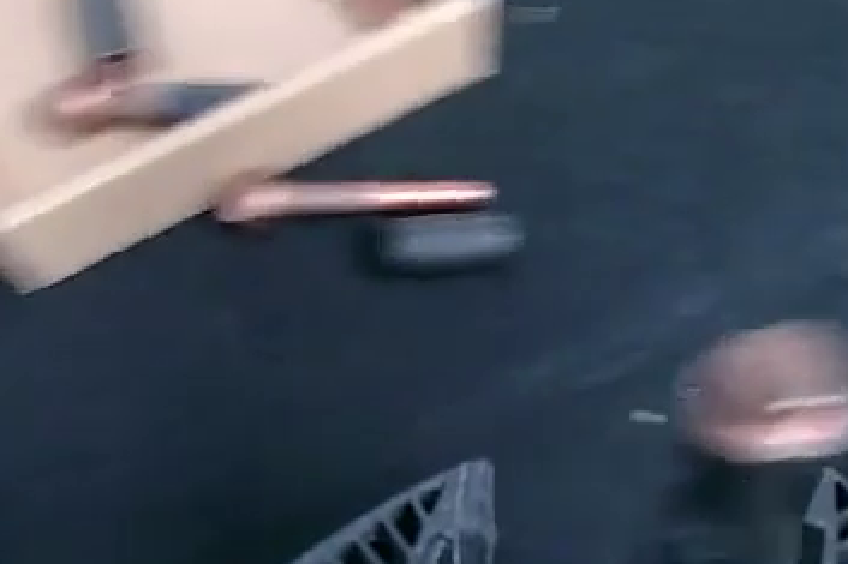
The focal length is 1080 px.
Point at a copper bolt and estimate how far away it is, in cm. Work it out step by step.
Location: (260, 200)
Edges: (218, 203), (494, 185)
Span in the image = √((494 - 218)² + (203 - 185)²) = 277 px
Physical span ≈ 8.1 cm
Distance from the camera = focal length × physical span / span in the image = 1080 × 8.1 / 277 = 31.6 cm
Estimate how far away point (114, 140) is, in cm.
32.6
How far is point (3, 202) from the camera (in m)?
0.315
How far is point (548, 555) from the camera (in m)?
0.304
